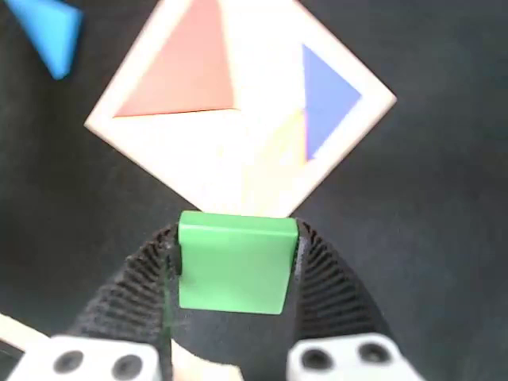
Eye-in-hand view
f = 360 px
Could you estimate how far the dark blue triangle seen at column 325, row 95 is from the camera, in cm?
20.3
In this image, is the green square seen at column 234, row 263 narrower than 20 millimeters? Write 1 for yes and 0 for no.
0
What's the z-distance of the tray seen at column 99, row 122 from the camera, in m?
0.207
